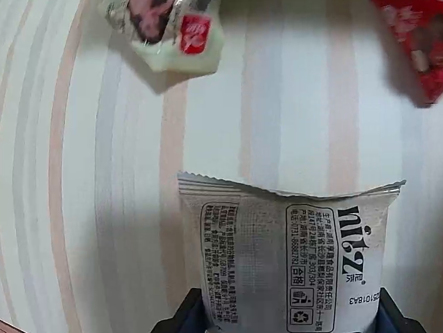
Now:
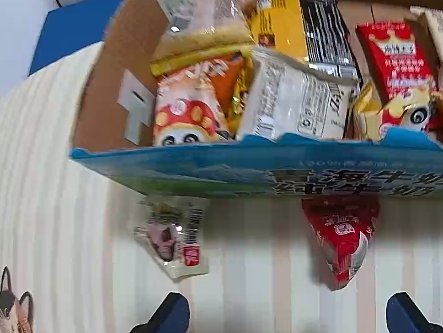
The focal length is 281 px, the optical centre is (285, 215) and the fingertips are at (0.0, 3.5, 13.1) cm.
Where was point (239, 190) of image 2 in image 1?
out of view
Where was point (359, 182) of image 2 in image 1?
out of view
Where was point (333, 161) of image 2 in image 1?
out of view
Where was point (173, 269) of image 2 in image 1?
[160, 55]
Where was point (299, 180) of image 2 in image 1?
out of view
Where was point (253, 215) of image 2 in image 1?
out of view
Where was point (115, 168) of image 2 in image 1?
out of view
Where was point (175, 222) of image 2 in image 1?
out of view
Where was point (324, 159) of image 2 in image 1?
out of view
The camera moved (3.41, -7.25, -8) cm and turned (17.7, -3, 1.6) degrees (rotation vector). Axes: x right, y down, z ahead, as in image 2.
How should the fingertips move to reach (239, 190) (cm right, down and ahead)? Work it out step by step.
Same point in image 1: out of view, so can't triangulate
Estimated depth ~ 19.5 cm
Right of the camera = (x - centre x) * depth / focal length = (239 - 285) * 19.5 / 281 = -3.2 cm
Down from the camera = (y - centre y) * depth / focal length = (190 - 215) * 19.5 / 281 = -1.7 cm
Offset = (right, down, depth) - fingertips = (-3.2, -1.7, 19.5) - (0.0, 3.5, 13.1) = (-3.2, -5.2, 6.4) cm
Between the fingers? no
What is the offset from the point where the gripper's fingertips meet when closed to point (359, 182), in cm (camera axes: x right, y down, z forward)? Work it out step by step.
Same point in image 1: out of view, so can't triangulate
Estimated depth ~ 16.7 cm
Right of the camera = (x - centre x) * depth / focal length = (359 - 285) * 16.7 / 281 = 4.4 cm
Down from the camera = (y - centre y) * depth / focal length = (182 - 215) * 16.7 / 281 = -2.0 cm
Offset = (right, down, depth) - fingertips = (4.4, -2.0, 16.7) - (0.0, 3.5, 13.1) = (4.4, -5.5, 3.6) cm
Between the fingers? no
